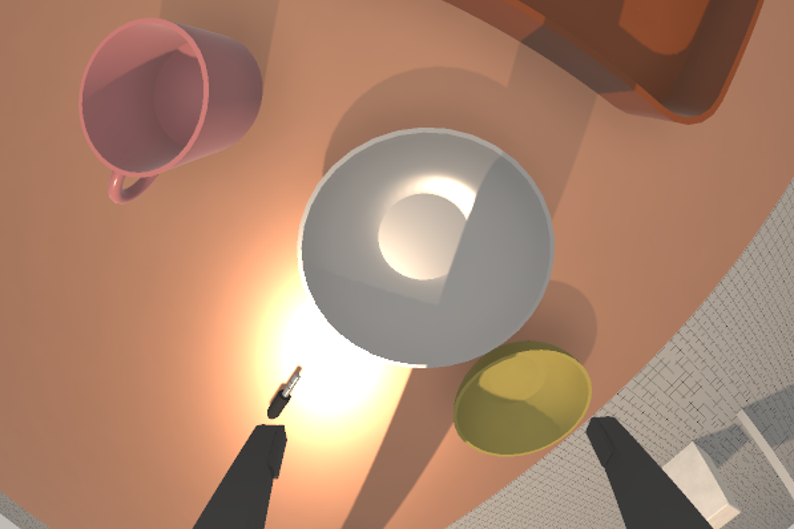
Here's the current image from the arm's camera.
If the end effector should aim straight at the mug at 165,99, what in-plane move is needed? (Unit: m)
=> 0.180 meters to the left, 0.109 meters up
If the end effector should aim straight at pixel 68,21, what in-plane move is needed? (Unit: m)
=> 0.283 meters to the left, 0.201 meters up
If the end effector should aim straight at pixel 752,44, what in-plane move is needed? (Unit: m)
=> 0.293 meters to the right, 0.197 meters up
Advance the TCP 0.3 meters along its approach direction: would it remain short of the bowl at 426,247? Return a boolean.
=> false
